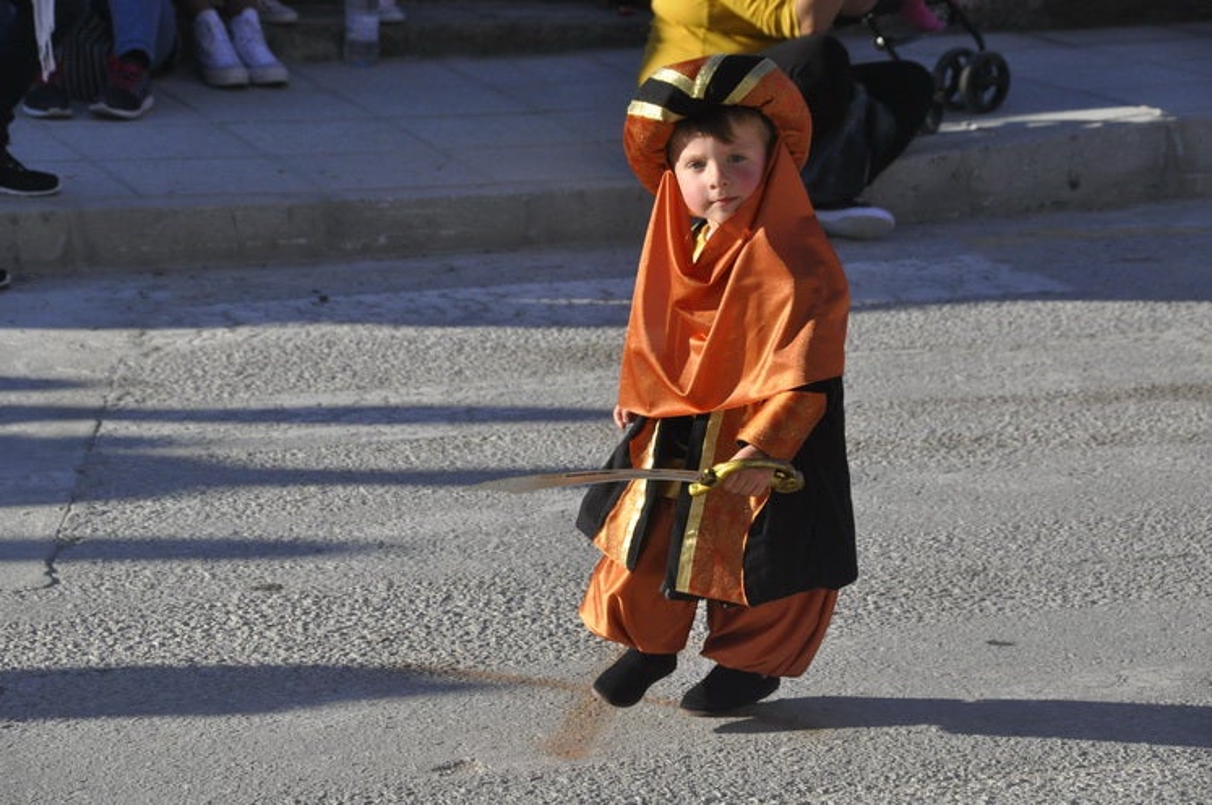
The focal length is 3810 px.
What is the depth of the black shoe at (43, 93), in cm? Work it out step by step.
Edges: (20, 108), (72, 108)
Physical span parallel to the image plane ≈ 22.3 cm
Span in pixels = 72 - 20 = 52 px
Depth = focal length · physical span / span in pixels = 3810 · 22.3 / 52 = 1633.9 cm
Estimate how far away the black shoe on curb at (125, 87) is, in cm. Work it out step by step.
Edges: (124, 55), (123, 120)
Physical span parallel to the image plane ≈ 27.9 cm
Span in pixels = √((124 - 123)² + (120 - 55)²) = 65 px
Depth = focal length · physical span / span in pixels = 3810 · 27.9 / 65 = 1635.4 cm
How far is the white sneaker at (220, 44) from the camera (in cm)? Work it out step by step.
Edges: (198, 12), (234, 88)
Physical span parallel to the image plane ≈ 38.7 cm
Span in pixels = √((234 - 198)² + (88 - 12)²) = 84 px
Depth = focal length · physical span / span in pixels = 3810 · 38.7 / 84 = 1755.3 cm
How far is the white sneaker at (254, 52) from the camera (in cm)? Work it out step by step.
Edges: (239, 12), (277, 86)
Physical span parallel to the image plane ≈ 39.1 cm
Span in pixels = √((277 - 239)² + (86 - 12)²) = 83 px
Depth = focal length · physical span / span in pixels = 3810 · 39.1 / 83 = 1794.8 cm
